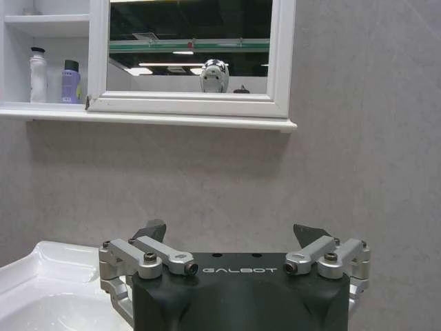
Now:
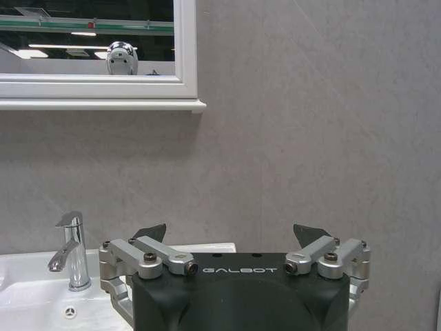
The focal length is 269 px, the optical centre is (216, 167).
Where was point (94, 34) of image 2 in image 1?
[192, 52]
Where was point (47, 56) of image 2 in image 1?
[151, 73]
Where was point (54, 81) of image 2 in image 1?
[154, 98]
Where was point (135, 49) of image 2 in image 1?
[227, 65]
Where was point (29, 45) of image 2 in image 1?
[139, 64]
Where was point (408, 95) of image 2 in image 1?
out of view
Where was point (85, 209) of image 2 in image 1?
[168, 219]
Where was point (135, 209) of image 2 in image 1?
[213, 225]
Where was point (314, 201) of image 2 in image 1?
[420, 246]
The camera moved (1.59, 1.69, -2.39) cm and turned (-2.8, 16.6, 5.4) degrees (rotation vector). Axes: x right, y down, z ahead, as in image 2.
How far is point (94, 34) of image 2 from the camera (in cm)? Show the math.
Match in image 1: (192, 52)
Lens distortion: small
With the camera's turn undone = (192, 52) rotated by (2.8, -16.6, -5.4) degrees = (94, 33)
Parallax in y = 33 − 34 = -1 px, too small to triangulate
Estimated depth ≈ 59.0 cm
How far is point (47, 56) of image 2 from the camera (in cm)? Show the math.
Match in image 1: (151, 73)
Lens distortion: small
With the camera's turn undone = (151, 73) rotated by (2.8, -16.6, -5.4) degrees = (46, 56)
Parallax in x = 46 − 47 = -1 px, too small to triangulate
Estimated depth ≈ 58.1 cm
